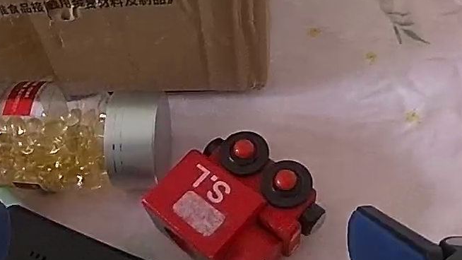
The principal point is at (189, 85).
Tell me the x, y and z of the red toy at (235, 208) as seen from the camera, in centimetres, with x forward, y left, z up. (18.2, -1.8, -4.3)
